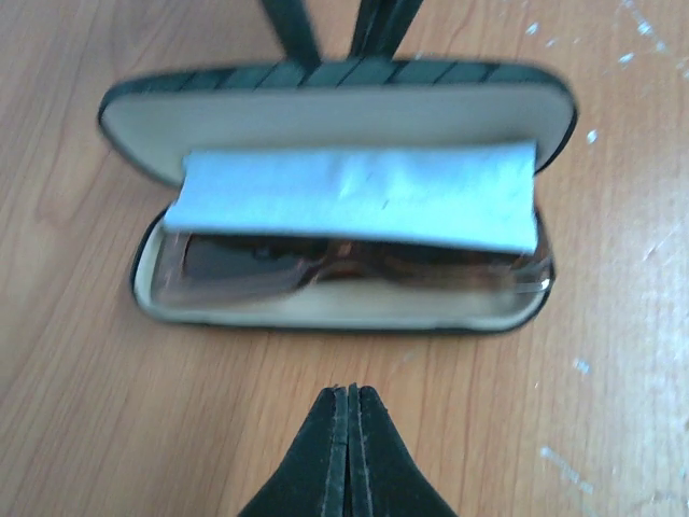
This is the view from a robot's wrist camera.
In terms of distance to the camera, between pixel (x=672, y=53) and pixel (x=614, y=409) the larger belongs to pixel (x=672, y=53).
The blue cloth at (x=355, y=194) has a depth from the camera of 5.9in.
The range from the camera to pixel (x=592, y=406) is 6.1in.
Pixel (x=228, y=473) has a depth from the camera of 6.4in.
